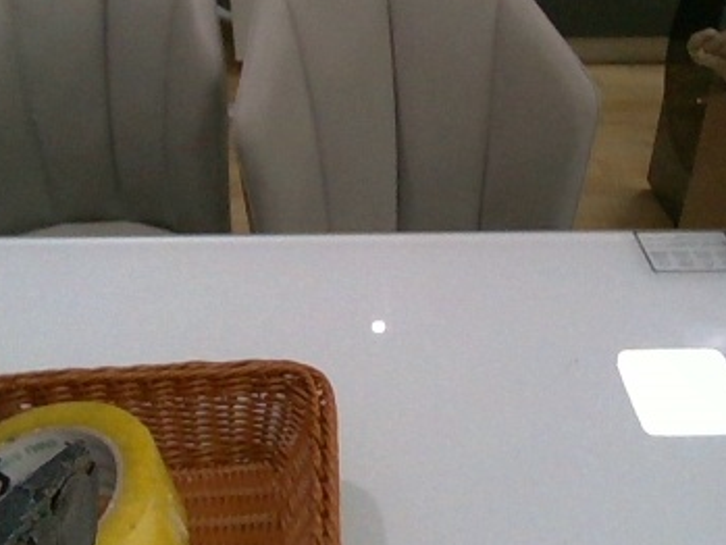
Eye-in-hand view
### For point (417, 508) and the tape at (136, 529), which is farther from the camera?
point (417, 508)

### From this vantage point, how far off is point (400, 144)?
approximately 1045 mm

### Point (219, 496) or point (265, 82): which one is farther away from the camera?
point (265, 82)

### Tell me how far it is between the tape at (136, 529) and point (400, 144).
approximately 740 mm

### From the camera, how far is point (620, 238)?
approximately 843 mm

